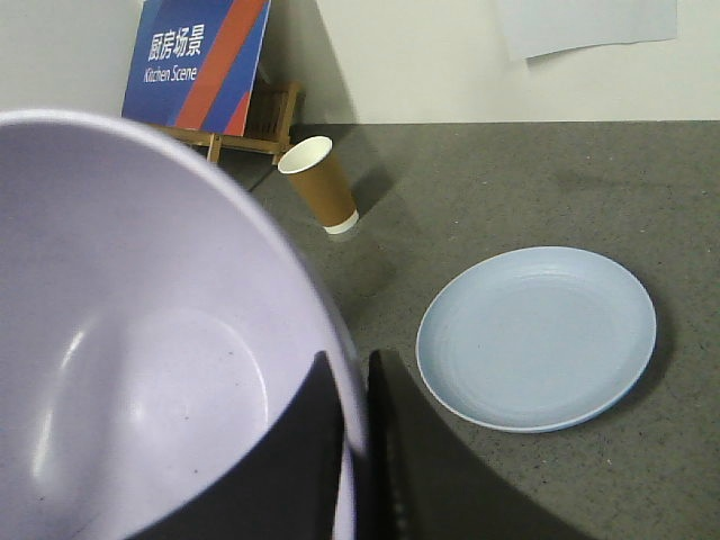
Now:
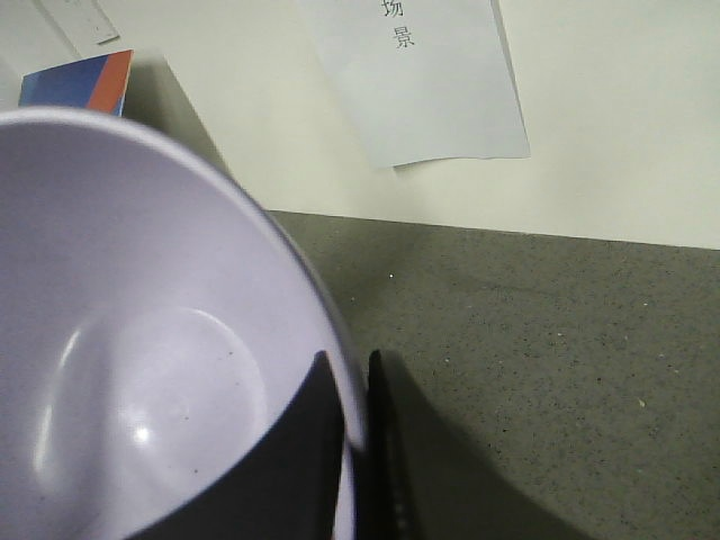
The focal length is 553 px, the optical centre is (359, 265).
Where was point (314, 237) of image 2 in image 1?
[435, 141]
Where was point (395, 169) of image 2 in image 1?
[527, 62]
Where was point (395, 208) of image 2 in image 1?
[520, 108]
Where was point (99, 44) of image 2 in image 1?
out of view
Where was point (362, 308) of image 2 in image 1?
[498, 189]
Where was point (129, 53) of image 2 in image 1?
out of view
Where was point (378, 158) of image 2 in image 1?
[518, 51]
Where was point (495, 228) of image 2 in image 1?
[626, 119]
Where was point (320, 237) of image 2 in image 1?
[441, 141]
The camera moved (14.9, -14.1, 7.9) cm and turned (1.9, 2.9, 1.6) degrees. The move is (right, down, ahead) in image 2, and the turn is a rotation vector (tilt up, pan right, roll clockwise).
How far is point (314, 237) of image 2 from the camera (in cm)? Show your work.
Same point in image 1: (435, 141)
Lens distortion: small
Corrected for the turn = (435, 141) rotated by (-1.9, -2.9, -1.6) degrees = (403, 159)
Disparity in x = 403 - 314 = 89 px
Pixels from centre = 403 - 359 = 44 px
Depth = (focal length * move right - pixels from centre * move ahead) / disparity = (553 * 14.9 - 44 * 7.9) / 89 = (8239.7 - 347.6) / 89 = 7892.1 / 89 = 88.7 cm
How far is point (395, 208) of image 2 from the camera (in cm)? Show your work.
Same point in image 1: (520, 108)
Lens distortion: small
Corrected for the turn = (520, 108) rotated by (-1.9, -2.9, -1.6) degrees = (485, 126)
Disparity in x = 485 - 395 = 90 px
Pixels from centre = 485 - 359 = 126 px
Depth = (focal length * move right - pixels from centre * move ahead) / disparity = (553 * 14.9 - 126 * 7.9) / 90 = (8239.7 - 995.4) / 90 = 7244.3 / 90 = 80.5 cm
